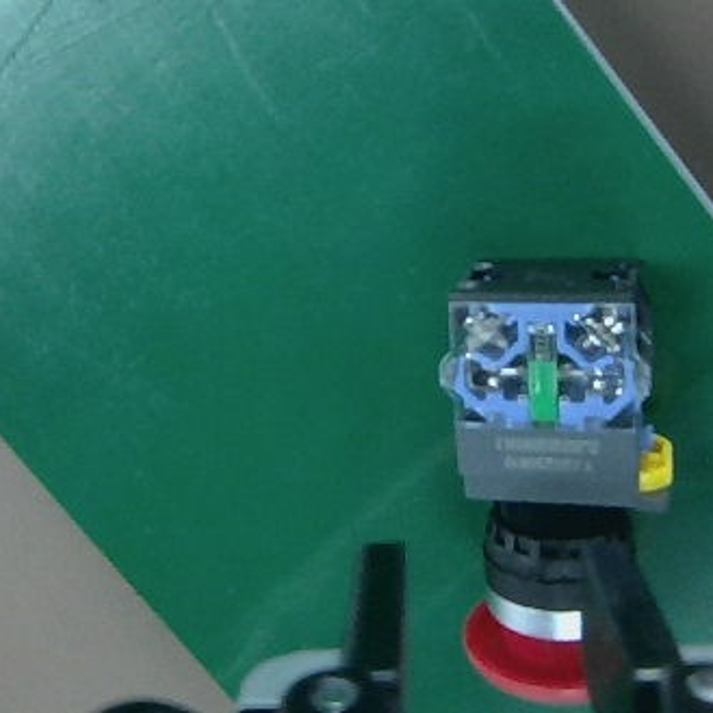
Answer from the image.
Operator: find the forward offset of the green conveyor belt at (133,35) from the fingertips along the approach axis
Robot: About 49 mm
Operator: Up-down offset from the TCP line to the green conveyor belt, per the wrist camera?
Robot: 94 mm up
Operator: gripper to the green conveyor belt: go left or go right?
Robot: Left
